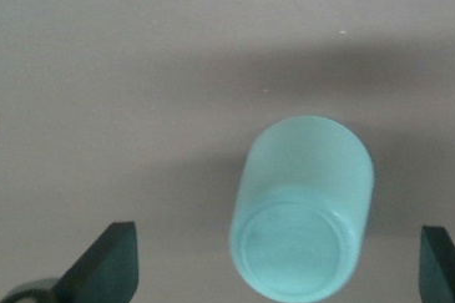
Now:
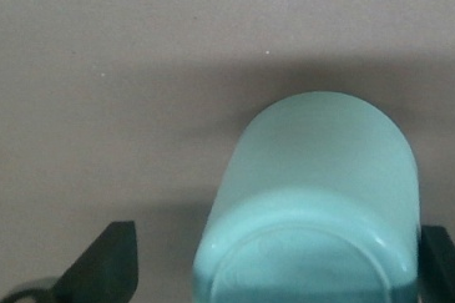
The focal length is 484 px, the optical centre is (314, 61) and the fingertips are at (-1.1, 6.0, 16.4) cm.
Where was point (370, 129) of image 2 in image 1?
[341, 144]
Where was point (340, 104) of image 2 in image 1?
[322, 125]
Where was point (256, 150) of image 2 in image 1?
[260, 155]
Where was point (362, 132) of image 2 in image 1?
[334, 146]
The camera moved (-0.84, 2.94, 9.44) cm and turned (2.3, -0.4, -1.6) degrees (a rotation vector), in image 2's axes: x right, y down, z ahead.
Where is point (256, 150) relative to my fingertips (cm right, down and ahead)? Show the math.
Same point in image 1: (260, 155)
Lens distortion: small
Corrected for the turn = (260, 155) rotated by (-2.3, 0.4, 1.6) degrees = (260, 174)
Shift in y = 174 - 150 = 24 px
Pixels from centre = 174 - 61 = 113 px
Depth = (focal length * move down - pixels from centre * move ahead) / shift = (484 * 2.94 - 113 * 9.44) / 24 = (1422.96 - 1066.72) / 24 = 356.24 / 24 = 14.8 cm
Right of the camera = (x - centre x) * depth / focal length = (256 - 314) * 14.8 / 484 = -1.8 cm
Down from the camera = (y - centre y) * depth / focal length = (150 - 61) * 14.8 / 484 = 2.7 cm
From the fingertips = (right, down, depth) - fingertips = (-1.8, 2.7, 14.8) - (-1.1, 6.0, 16.4) = (-0.7, -3.3, -1.6) cm
Would the fingertips close on that exact spot? no
